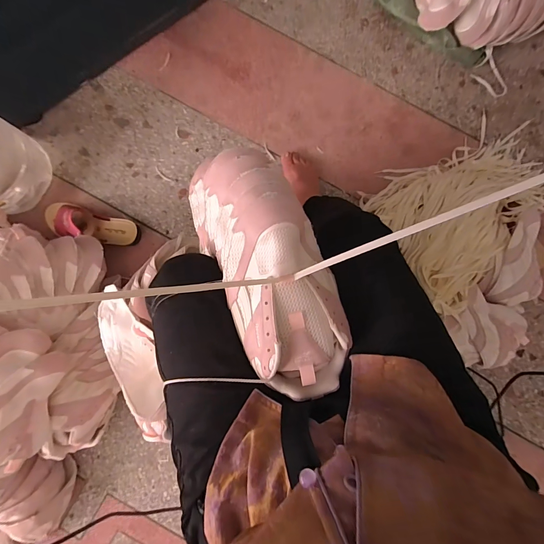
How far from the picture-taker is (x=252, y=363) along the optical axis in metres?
0.378

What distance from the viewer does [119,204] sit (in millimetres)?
809

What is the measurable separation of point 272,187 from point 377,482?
0.928 ft

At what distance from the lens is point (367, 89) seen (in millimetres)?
841

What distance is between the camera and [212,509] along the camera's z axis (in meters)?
0.296

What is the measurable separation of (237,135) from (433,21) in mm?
540

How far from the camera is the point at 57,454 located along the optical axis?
0.631m

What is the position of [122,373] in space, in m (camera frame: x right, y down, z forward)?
(-0.264, 0.179, 0.570)

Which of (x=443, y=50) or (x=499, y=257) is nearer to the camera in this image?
(x=499, y=257)

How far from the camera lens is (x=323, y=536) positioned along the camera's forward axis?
0.166 metres

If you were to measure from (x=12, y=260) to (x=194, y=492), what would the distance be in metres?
0.509

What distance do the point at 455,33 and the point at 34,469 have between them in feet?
4.497

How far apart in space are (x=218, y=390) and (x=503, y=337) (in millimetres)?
619

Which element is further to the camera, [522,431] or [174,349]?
[522,431]

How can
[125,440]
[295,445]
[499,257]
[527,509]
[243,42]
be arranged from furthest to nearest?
1. [243,42]
2. [125,440]
3. [499,257]
4. [295,445]
5. [527,509]

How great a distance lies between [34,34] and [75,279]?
540 millimetres

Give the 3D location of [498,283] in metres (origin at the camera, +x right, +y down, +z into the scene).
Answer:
(0.484, 0.025, 0.691)

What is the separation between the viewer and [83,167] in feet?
2.674

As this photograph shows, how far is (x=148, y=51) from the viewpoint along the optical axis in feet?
2.766

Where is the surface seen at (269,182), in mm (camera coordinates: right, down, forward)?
(-3, -101, 364)

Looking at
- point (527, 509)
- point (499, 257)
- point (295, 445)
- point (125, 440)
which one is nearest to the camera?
point (527, 509)

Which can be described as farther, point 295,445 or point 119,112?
point 119,112

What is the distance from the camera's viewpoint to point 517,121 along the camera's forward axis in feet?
2.777
